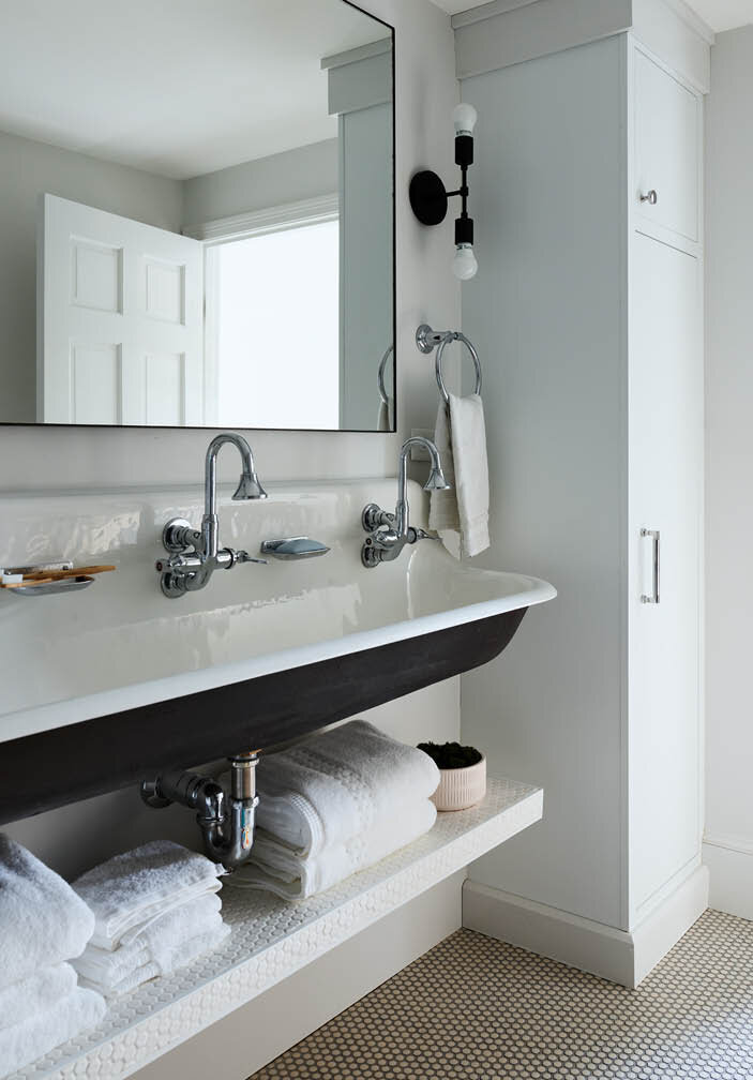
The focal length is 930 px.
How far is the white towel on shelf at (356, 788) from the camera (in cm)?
156.3
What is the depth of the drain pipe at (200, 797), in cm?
146.4
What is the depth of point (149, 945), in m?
1.243
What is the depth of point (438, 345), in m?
2.186
